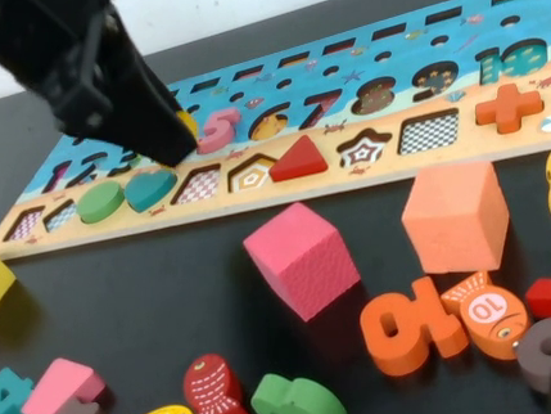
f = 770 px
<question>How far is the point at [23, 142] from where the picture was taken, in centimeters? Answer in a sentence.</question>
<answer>I'd say 58.4 cm.</answer>
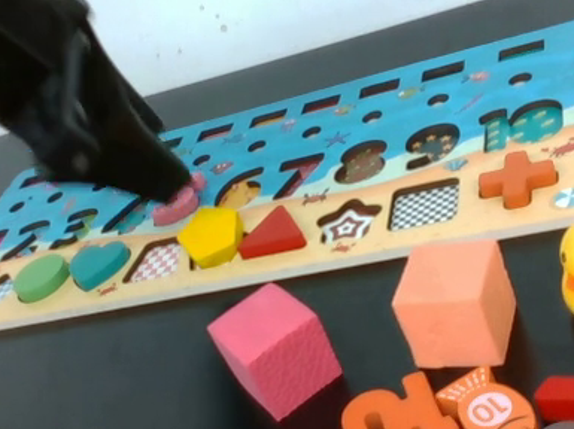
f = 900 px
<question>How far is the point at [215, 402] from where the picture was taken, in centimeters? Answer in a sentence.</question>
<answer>I'd say 33.9 cm.</answer>
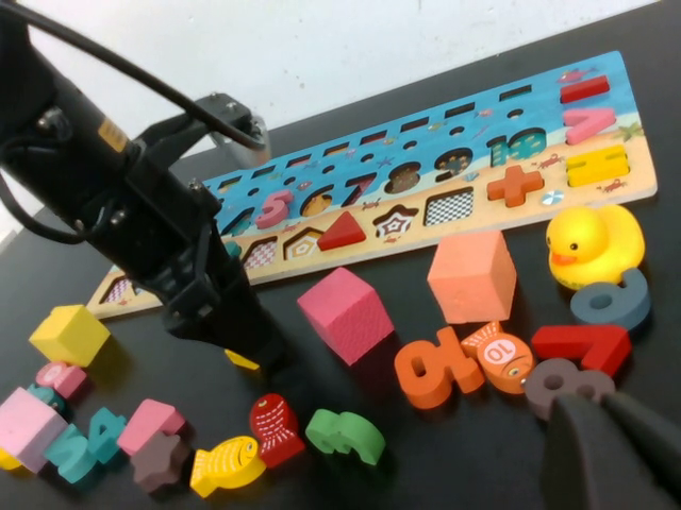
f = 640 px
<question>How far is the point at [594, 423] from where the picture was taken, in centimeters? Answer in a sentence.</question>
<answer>I'd say 9.9 cm.</answer>
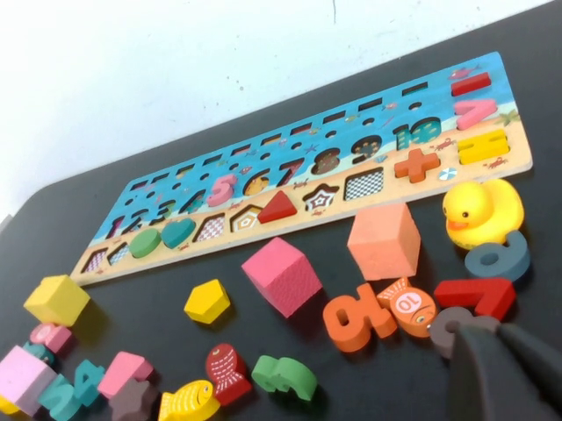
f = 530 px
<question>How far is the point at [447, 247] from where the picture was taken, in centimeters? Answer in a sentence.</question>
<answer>I'd say 30.6 cm.</answer>
